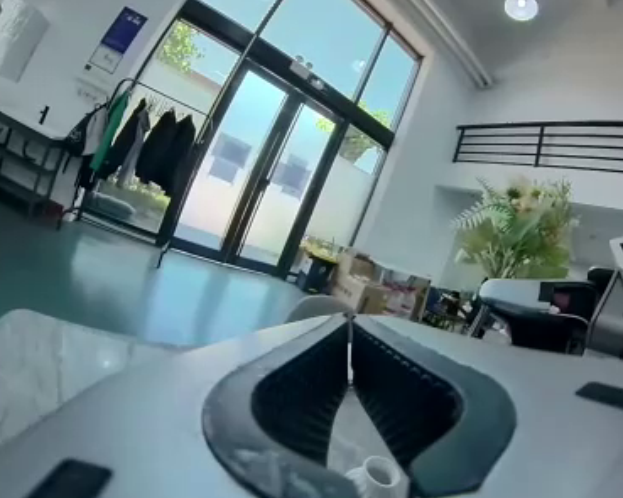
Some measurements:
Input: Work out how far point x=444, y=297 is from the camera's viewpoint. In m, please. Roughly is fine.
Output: 5.0m
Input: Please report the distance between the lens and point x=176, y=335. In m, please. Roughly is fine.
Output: 1.6m
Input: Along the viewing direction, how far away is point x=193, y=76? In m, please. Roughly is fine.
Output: 2.4m
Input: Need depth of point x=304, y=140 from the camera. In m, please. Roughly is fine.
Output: 3.3m
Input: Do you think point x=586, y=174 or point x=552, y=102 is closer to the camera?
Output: point x=586, y=174
